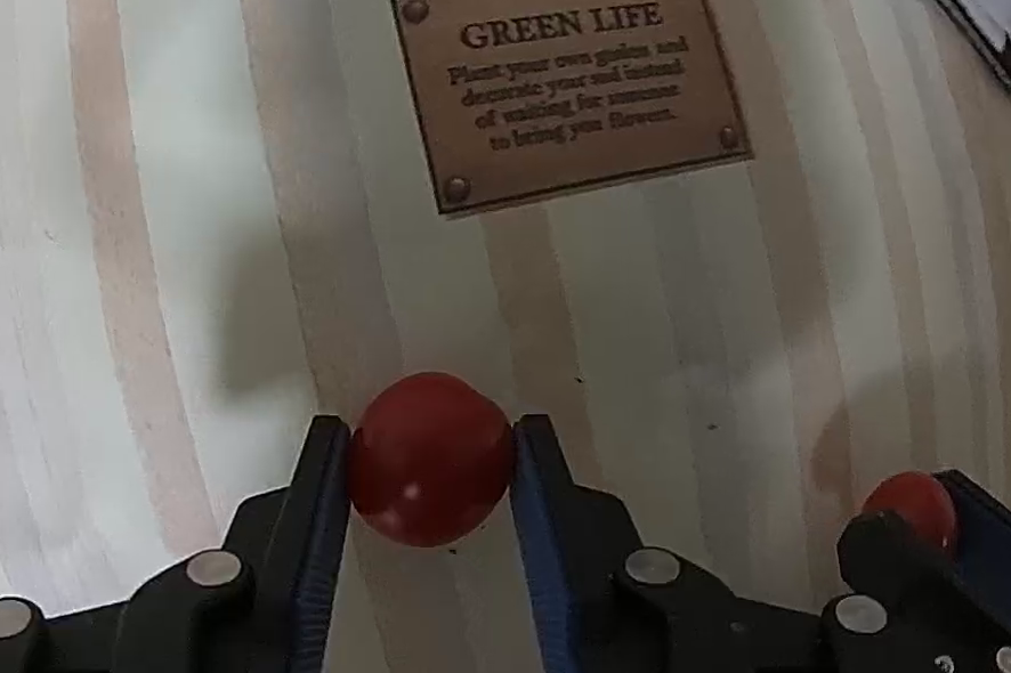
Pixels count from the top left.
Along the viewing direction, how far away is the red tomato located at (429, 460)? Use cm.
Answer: 10.8 centimetres
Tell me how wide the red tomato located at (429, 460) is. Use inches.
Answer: 1.1 inches
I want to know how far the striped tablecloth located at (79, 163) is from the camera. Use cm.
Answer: 12.7 centimetres
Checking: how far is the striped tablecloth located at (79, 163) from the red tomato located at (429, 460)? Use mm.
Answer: 88 millimetres
